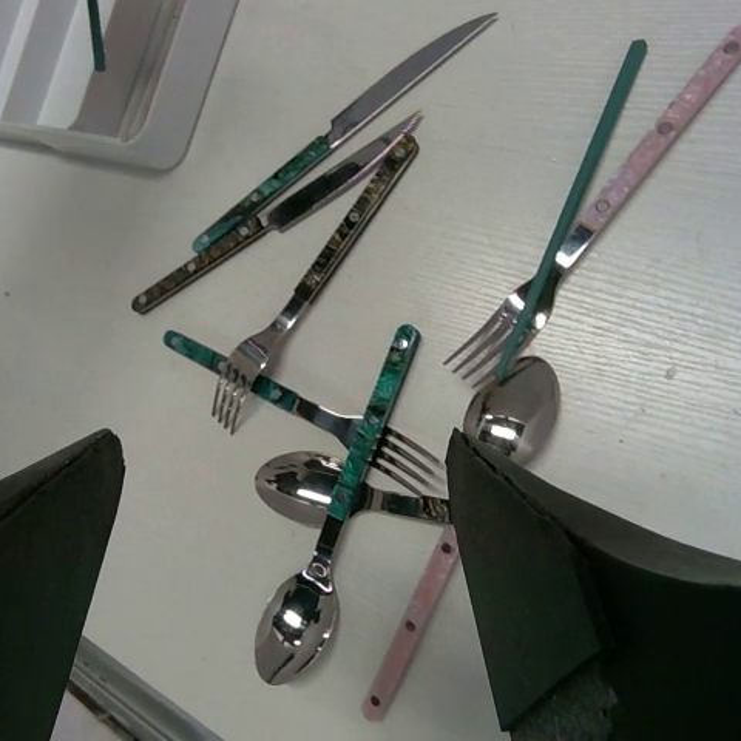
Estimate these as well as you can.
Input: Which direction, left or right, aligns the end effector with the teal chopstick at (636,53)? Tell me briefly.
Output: Right!
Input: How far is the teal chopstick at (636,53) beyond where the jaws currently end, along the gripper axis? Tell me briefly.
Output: Around 246 mm to go.
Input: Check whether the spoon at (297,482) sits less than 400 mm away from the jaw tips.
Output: Yep.
